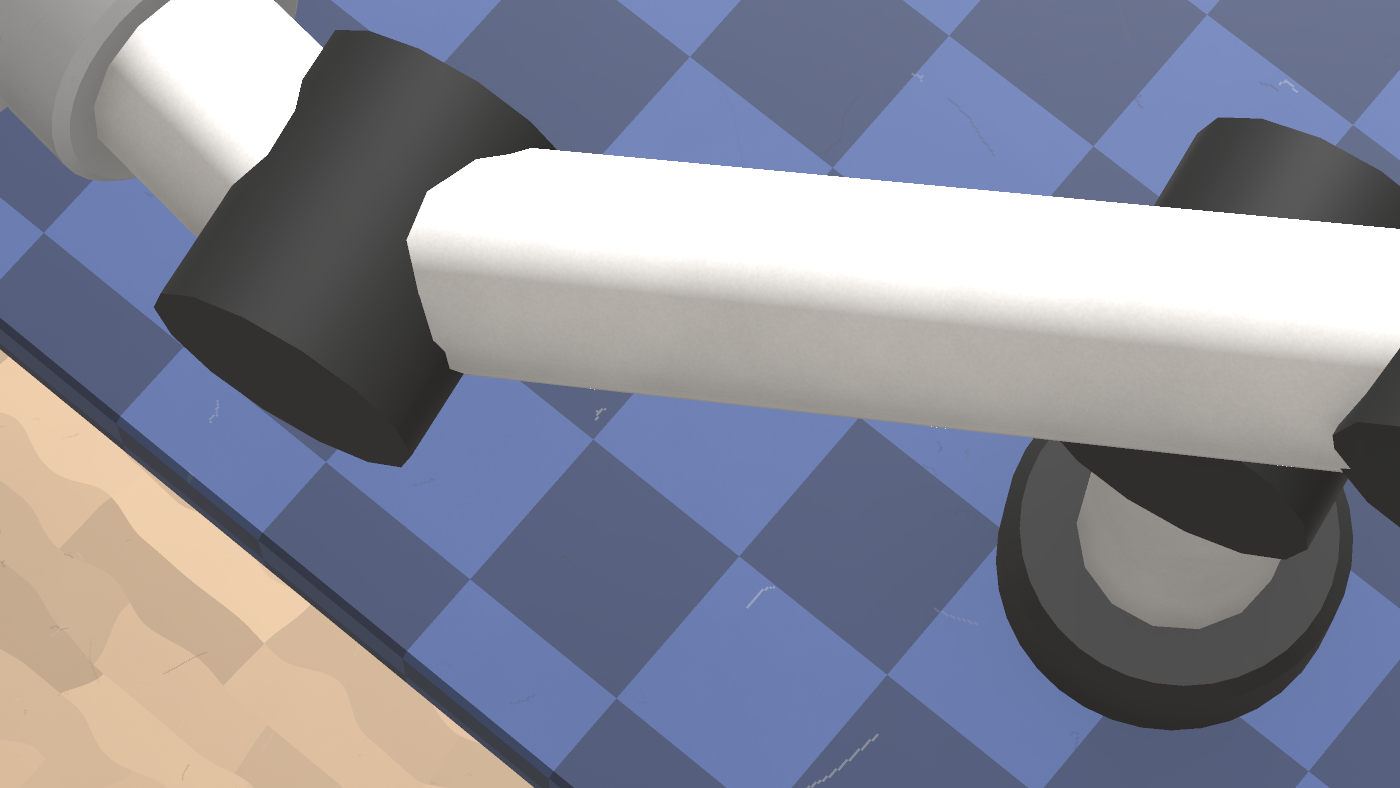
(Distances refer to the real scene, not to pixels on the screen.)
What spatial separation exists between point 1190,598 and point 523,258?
0.23 metres

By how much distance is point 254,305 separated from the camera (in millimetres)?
1082

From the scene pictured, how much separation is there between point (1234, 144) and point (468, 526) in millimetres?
282

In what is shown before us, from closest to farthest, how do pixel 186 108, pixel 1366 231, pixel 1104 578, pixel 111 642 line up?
pixel 1366 231
pixel 186 108
pixel 1104 578
pixel 111 642

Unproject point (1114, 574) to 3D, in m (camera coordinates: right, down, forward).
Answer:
(0.105, 0.046, 1.232)

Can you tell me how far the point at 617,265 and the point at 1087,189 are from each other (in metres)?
0.28

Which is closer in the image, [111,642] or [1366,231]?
[1366,231]

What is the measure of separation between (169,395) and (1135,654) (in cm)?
26.9

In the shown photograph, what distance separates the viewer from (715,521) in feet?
4.24

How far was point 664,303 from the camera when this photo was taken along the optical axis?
1.07 meters

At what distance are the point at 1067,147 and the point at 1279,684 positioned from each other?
6.50 inches

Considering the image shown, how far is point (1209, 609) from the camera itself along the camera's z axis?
1.23 meters

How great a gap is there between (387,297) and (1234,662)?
0.28 meters

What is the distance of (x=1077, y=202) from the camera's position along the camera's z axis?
1.06 metres

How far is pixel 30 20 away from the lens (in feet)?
3.71

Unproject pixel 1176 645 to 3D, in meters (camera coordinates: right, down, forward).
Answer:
(0.123, 0.065, 1.248)

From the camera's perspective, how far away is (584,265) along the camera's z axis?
1.08 m

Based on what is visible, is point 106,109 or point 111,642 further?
point 111,642

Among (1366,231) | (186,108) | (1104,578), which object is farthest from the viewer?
(1104,578)

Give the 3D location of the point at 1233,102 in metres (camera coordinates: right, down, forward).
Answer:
(0.146, -0.080, 1.332)

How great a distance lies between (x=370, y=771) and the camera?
214.3 centimetres

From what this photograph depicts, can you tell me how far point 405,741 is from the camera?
7.045 feet

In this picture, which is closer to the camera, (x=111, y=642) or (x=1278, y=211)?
(x=1278, y=211)
